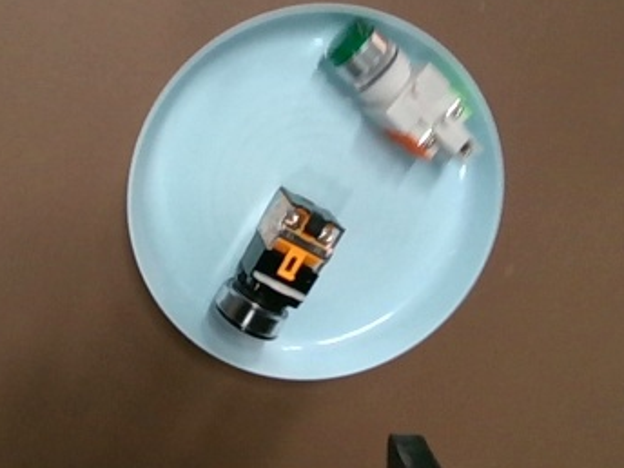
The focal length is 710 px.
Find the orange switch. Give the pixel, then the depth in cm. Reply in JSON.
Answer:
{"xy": [287, 267], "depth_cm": 32.6}

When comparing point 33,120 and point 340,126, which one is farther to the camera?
point 340,126

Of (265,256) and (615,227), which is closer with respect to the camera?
(265,256)

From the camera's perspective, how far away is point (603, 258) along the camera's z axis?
40.6 centimetres

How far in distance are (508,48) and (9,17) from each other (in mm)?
242

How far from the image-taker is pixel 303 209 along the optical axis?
326 millimetres

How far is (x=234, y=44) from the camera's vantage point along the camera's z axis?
32.2 centimetres

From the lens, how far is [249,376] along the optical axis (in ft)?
1.228

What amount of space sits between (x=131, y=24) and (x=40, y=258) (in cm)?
12.1

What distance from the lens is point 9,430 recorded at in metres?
0.350

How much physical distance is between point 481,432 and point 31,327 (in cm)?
25.4

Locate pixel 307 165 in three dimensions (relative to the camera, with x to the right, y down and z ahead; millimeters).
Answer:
(-3, -34, 351)

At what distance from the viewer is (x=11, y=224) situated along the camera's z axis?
12.71 inches

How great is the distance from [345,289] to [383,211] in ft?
0.148

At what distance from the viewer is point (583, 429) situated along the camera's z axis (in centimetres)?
43.3

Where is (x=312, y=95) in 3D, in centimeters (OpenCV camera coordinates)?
(0.0, -6.8, 34.1)

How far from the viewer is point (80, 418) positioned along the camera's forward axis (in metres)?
0.357

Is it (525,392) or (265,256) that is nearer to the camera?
(265,256)
